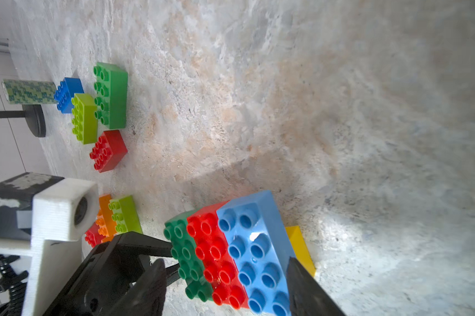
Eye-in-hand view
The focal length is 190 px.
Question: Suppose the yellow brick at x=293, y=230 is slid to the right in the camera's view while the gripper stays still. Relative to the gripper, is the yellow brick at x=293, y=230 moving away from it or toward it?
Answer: Away from it

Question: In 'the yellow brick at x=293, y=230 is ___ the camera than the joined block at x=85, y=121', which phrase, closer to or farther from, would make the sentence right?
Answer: Closer to

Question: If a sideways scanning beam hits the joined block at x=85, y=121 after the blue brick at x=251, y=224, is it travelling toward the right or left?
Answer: Left

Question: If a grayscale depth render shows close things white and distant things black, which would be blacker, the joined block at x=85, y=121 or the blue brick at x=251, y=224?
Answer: The joined block

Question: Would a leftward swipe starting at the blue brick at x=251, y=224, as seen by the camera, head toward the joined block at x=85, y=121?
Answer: Yes

